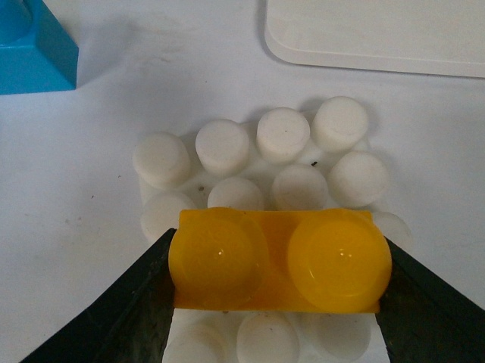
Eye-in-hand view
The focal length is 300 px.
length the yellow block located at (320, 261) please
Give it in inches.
About 2.2 in
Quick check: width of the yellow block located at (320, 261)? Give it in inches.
About 1.1 in
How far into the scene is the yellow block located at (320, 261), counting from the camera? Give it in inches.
About 2.9 in
